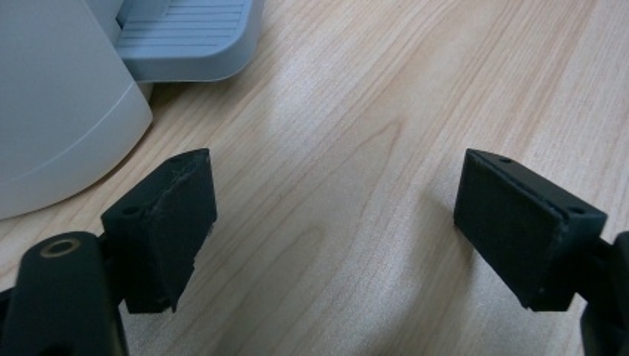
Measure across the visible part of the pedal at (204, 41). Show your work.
Real span ≈ 4.1 cm
Opposite edges: (117, 41), (255, 41)
Span in pixels = 255 - 117 = 138 px
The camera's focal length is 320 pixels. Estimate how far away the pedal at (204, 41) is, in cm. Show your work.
Distance from the camera = focal length · real span / span in pixels = 320 · 4.1 / 138 = 9.5 cm
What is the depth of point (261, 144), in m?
0.114
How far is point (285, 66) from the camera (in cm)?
12.9
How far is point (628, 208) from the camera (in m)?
0.105
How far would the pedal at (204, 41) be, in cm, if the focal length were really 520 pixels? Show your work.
Distance from the camera = focal length · real span / span in pixels = 520 · 4.1 / 138 = 15.4 cm
